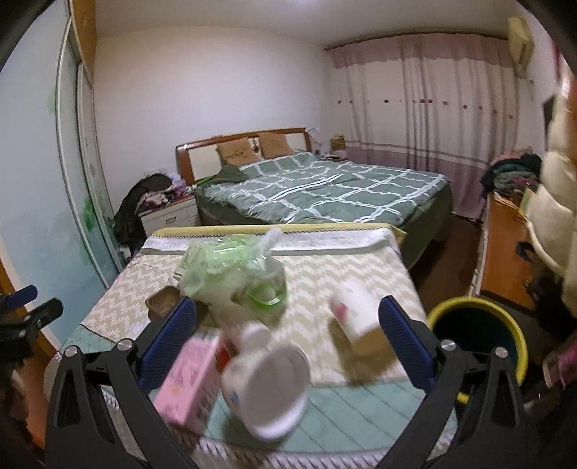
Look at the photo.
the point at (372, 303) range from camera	0.24 m.
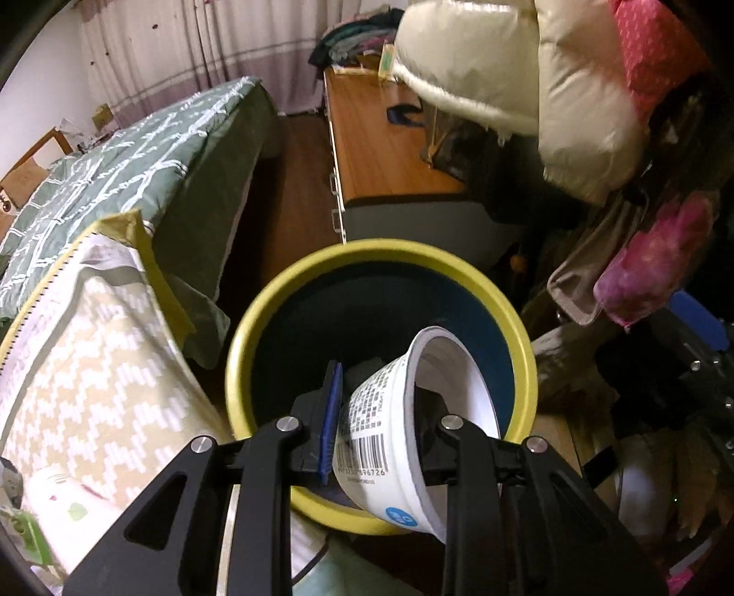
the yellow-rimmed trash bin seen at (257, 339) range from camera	0.21 m.
